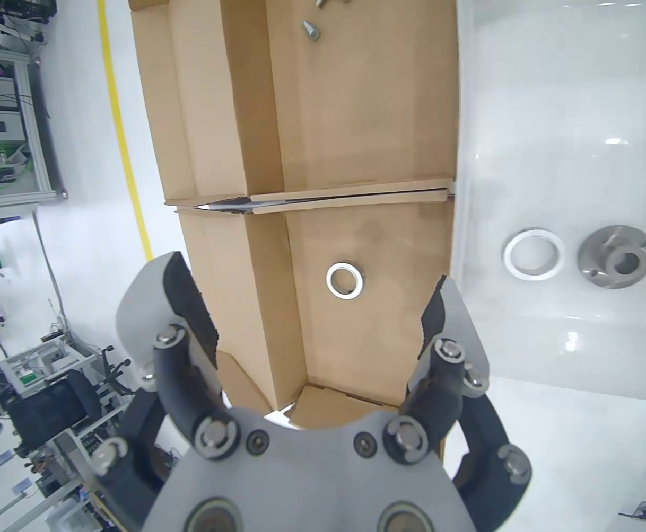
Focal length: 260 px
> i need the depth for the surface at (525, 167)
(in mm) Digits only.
227
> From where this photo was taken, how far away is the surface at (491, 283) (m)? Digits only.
0.267
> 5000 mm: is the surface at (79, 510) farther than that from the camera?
No.
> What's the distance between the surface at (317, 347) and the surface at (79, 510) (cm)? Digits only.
444.0
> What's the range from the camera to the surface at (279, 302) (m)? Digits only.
0.367
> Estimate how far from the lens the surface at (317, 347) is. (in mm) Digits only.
400
